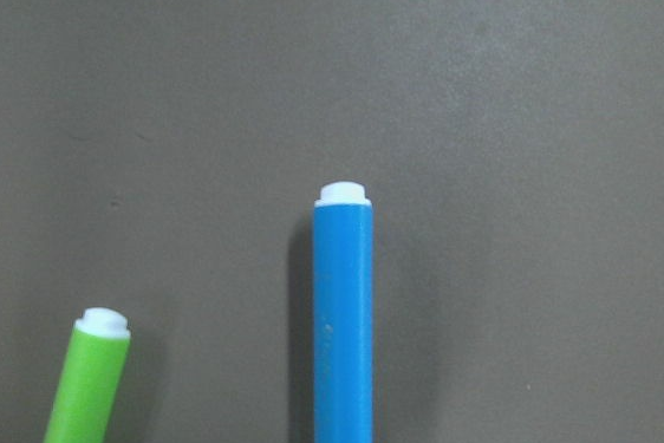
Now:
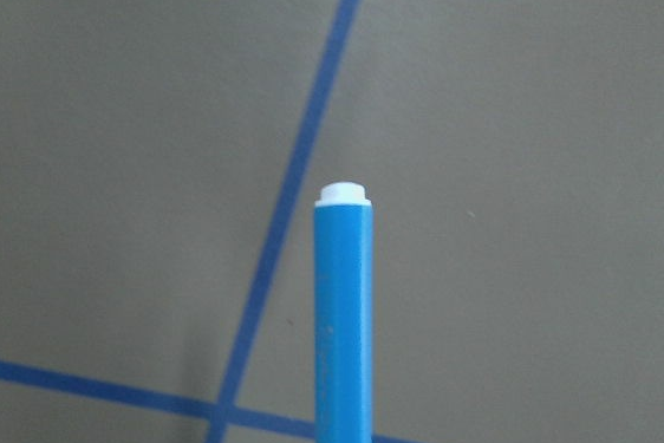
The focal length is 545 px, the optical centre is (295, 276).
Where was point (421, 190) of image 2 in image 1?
out of view
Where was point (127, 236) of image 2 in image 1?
out of view
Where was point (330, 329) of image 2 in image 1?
moved
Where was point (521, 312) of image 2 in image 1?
out of view
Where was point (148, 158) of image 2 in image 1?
out of view
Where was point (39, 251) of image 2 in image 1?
out of view
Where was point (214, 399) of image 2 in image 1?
out of view
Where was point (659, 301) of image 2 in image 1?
out of view
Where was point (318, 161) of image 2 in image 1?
out of view
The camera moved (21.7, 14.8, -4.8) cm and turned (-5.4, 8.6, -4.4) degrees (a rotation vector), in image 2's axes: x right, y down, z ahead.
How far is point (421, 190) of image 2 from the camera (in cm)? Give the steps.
In image 1: out of view, so can't triangulate
Depth by eye: about 29.3 cm
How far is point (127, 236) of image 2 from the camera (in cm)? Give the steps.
In image 1: out of view, so can't triangulate
Depth by eye: about 27.1 cm
